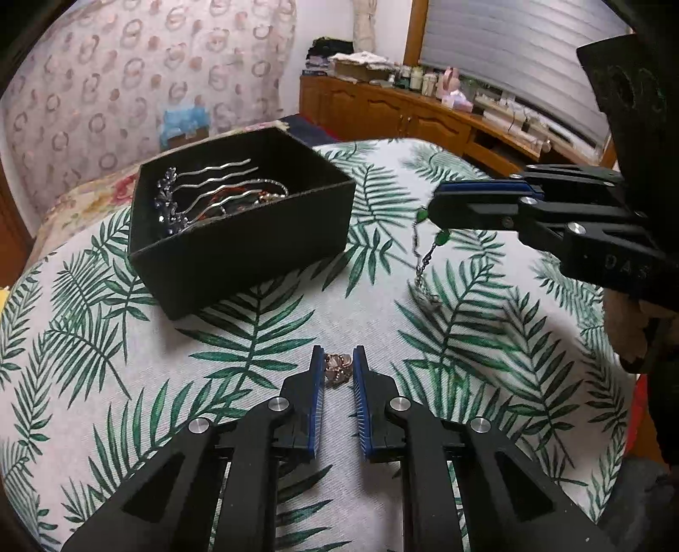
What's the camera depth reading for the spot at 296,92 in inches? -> 67.4
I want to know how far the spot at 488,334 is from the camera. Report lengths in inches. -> 5.9
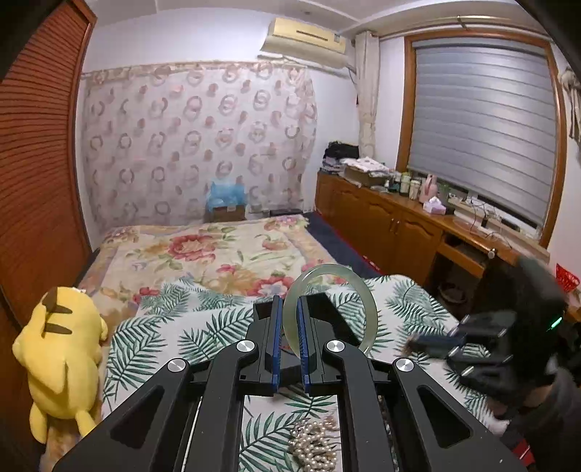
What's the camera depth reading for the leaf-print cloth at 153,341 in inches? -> 11.8
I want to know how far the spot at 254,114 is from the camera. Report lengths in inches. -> 70.5
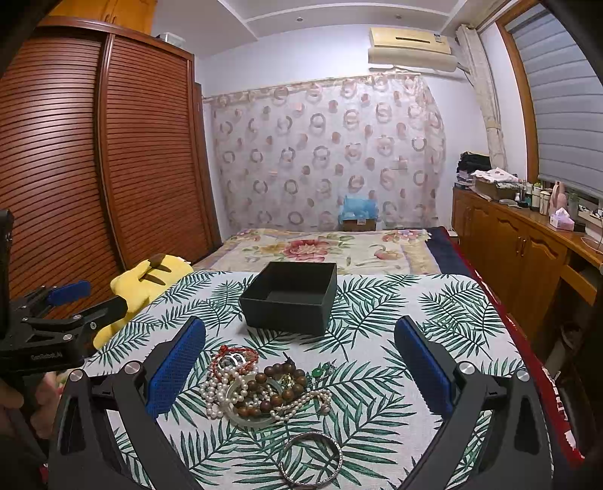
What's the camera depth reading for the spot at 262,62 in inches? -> 69.0
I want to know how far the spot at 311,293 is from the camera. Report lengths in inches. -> 16.7
